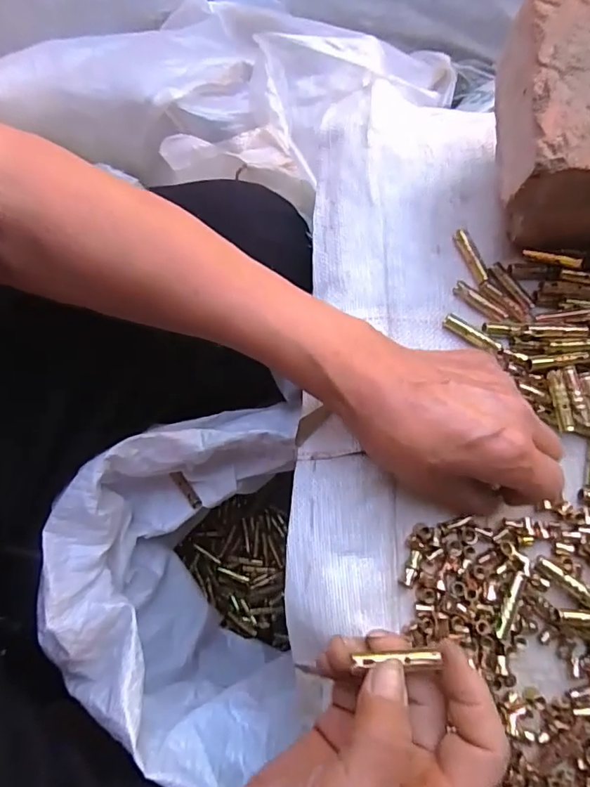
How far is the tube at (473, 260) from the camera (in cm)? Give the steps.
Edges: (457, 230), (484, 282)
Actual size ≈ 3.9 cm
Size in pixels = √((484 - 457)² + (282 - 230)²) = 59 px
Focal length ≈ 510 px
Distance = focal length × actual size / size in pixels = 510 × 3.9 / 59 = 33.7 cm
